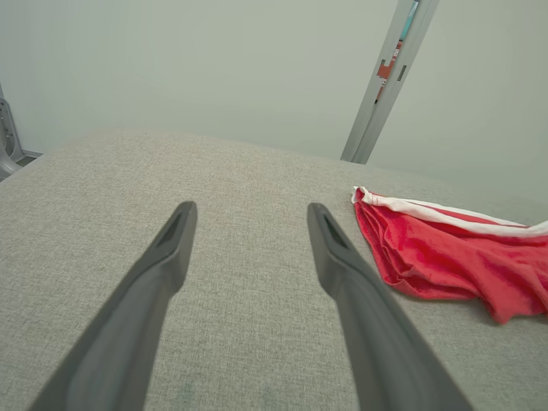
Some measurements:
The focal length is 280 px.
- depth reading for the surface at (146, 97): 686 mm.
- the surface at (275, 33) depth: 609 mm.
- measured depth of the surface at (92, 179): 285 mm.
- nearest to cam (the surface at (228, 44)|the surface at (188, 298)): The surface at (188, 298).
